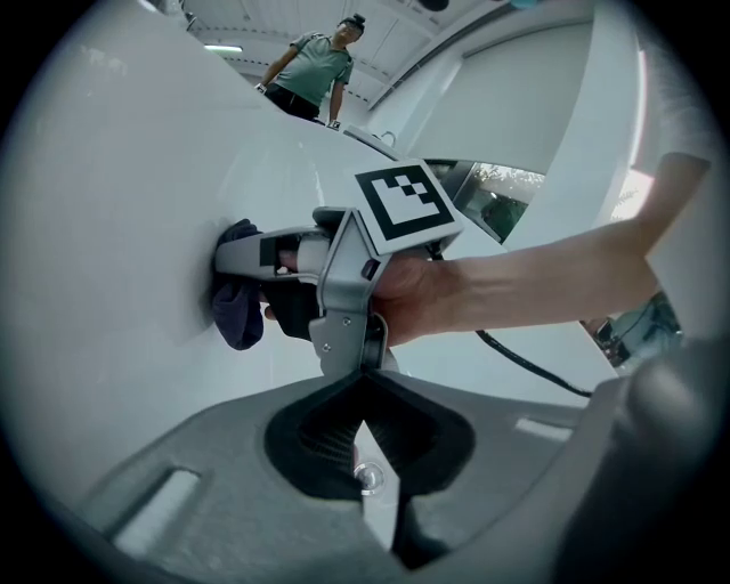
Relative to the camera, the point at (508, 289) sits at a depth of 11.9 cm.
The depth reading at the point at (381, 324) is 12.9 cm.
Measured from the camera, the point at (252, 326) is 14.2 cm away.
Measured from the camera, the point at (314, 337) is 12.5 cm away.
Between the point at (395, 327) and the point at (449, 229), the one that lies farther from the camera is the point at (395, 327).
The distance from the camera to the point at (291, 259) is 12.3 cm.
